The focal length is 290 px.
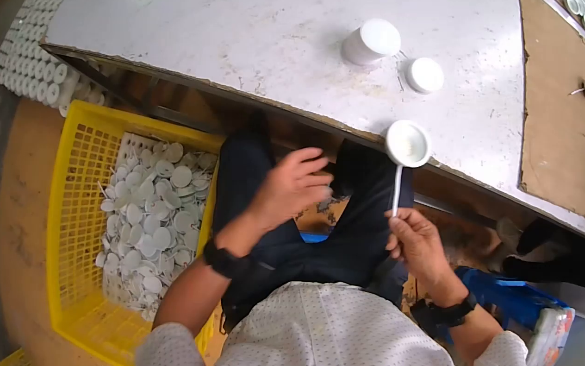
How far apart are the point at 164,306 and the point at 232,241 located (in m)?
0.14

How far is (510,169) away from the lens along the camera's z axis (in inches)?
16.53

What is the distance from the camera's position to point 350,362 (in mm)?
218

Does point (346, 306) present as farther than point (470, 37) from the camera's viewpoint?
No

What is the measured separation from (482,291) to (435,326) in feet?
2.65

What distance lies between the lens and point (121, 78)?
0.89m

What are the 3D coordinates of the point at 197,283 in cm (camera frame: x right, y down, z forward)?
(-12.7, 12.5, 33.5)

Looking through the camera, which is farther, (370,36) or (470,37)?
(470,37)

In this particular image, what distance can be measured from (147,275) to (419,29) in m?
1.00

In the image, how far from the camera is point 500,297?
87.1 centimetres

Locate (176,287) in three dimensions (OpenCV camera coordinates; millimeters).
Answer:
(-160, 133, 338)

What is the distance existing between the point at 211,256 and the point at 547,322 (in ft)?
3.59

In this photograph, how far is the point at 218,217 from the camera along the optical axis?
0.55m

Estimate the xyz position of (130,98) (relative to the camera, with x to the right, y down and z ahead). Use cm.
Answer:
(-64.1, -31.2, 93.4)

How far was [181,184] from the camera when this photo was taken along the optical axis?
0.90 m

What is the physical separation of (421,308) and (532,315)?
28.71 inches

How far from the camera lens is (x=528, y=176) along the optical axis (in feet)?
1.37

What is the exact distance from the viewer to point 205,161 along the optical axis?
0.98 m

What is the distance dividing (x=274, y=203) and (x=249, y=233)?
52mm

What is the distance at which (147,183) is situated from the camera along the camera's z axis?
87.2 cm

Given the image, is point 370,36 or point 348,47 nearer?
point 370,36
